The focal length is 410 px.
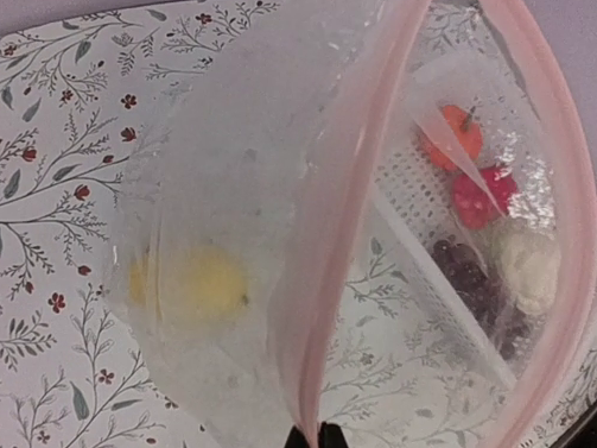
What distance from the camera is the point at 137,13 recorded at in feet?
1.364

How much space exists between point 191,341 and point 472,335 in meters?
0.281

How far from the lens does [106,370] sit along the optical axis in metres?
0.313

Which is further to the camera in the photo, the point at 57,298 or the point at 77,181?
the point at 77,181

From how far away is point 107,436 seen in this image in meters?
0.295

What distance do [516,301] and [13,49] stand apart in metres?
0.641

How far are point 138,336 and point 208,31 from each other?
345mm

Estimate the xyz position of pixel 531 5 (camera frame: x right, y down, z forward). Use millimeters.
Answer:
(407, -391, 563)

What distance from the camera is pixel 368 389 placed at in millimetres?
361

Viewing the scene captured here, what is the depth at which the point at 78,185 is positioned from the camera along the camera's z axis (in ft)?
1.141

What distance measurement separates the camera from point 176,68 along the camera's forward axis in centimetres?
41.1

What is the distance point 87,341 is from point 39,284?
6.8 centimetres

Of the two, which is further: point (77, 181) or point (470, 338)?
point (470, 338)

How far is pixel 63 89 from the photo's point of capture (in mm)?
366

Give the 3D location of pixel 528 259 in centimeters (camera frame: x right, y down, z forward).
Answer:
(26.1, 3.9, 40.7)

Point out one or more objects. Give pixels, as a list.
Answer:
- pink zipper [349, 216]

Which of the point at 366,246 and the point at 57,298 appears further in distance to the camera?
the point at 366,246

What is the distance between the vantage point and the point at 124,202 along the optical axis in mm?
356
